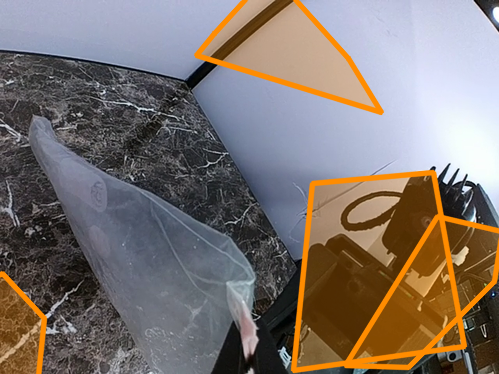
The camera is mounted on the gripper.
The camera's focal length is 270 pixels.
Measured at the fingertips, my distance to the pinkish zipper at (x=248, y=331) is 0.7 inches.
